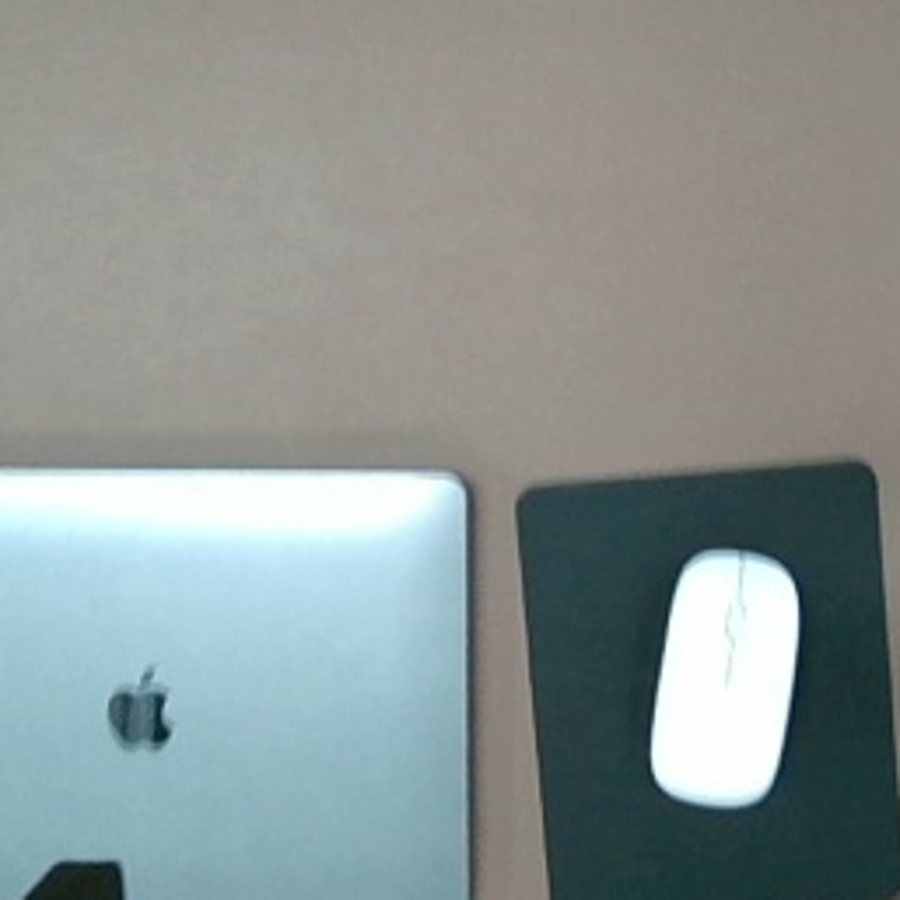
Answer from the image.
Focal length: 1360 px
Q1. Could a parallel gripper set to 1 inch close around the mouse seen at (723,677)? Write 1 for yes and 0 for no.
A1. 0

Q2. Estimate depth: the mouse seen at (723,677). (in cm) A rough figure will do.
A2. about 60 centimeters

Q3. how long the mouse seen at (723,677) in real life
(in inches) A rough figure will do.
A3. about 5 inches

